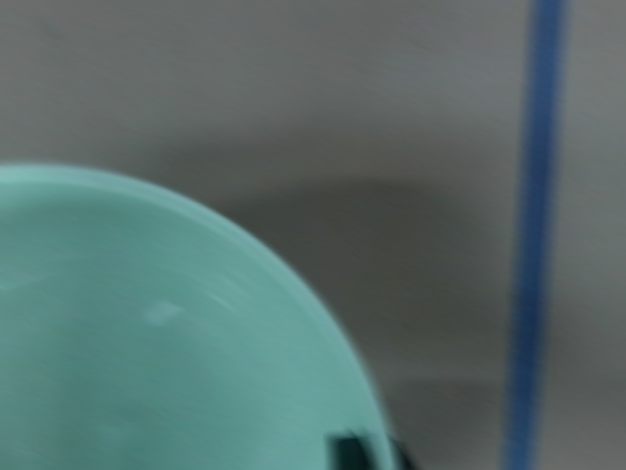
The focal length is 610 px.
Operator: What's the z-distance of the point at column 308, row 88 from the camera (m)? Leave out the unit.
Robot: 0.181
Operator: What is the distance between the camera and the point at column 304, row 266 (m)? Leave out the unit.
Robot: 0.186
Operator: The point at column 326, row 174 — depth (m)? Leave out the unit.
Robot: 0.183
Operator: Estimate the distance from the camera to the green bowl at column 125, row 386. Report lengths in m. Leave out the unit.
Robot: 0.177
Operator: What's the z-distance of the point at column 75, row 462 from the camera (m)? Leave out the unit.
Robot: 0.178
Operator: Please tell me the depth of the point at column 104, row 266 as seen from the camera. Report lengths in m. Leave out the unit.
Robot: 0.166
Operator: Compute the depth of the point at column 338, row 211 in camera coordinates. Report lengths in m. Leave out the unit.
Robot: 0.185
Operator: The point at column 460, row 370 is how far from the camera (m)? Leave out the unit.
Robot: 0.190
